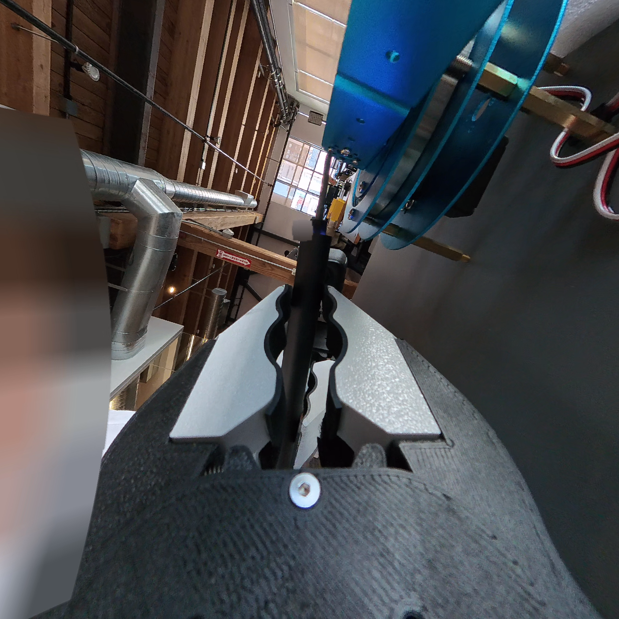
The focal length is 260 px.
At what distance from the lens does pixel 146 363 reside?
118.57 inches

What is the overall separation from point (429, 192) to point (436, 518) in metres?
0.122

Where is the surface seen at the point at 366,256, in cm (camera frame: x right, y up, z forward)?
(53.9, 50.2, 244.5)

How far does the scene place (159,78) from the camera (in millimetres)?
3198

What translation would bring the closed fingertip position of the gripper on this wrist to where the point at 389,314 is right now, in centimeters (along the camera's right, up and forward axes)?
(7.6, -1.8, 8.7)

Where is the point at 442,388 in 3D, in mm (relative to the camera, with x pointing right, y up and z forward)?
(39, -23, 75)

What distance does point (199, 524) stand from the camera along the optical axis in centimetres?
4.6

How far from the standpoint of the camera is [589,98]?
10.6 centimetres

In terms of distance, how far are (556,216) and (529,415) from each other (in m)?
0.084

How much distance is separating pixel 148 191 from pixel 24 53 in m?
0.967

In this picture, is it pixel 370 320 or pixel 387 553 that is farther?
pixel 370 320

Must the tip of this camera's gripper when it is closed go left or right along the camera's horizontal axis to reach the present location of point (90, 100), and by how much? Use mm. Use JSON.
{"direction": "left", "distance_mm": 2037}

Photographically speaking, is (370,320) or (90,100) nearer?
(370,320)

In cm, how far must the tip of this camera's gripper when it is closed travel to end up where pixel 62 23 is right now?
343.3

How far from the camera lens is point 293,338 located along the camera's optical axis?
14.5 cm

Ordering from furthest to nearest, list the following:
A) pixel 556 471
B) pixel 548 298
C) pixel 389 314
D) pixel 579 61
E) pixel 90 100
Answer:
pixel 90 100 → pixel 389 314 → pixel 579 61 → pixel 548 298 → pixel 556 471

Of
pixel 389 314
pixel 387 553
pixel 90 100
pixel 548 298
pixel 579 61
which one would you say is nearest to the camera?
pixel 387 553

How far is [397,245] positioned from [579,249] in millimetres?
71

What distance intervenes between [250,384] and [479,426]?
0.203 ft

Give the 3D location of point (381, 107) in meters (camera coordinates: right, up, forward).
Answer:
(0.024, 0.067, 0.086)

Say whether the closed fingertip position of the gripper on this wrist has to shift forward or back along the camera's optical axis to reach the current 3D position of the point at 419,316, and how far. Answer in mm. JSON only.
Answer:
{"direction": "forward", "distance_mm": 36}

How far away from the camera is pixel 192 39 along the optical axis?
321.6cm

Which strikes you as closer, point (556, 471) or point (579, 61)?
point (556, 471)

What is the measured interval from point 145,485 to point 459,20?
0.119m

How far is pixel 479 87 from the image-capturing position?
0.091m

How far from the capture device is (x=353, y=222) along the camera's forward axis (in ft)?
0.457

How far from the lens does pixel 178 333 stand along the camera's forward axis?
12.180 feet
